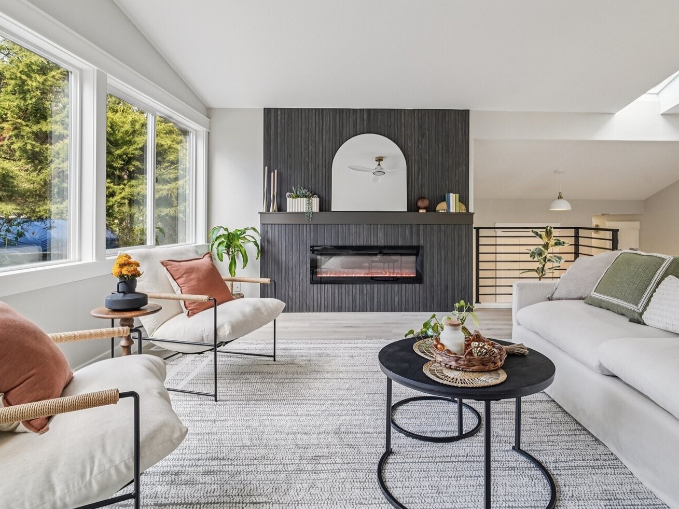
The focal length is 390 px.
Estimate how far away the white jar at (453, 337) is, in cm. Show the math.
Endpoints: (452, 319), (452, 353)
True size ≈ 17.6 cm
Size in the image = 353 - 319 = 34 px
Distance from the camera = focal length * true size / size in the image = 390 * 17.6 / 34 = 201.9 cm
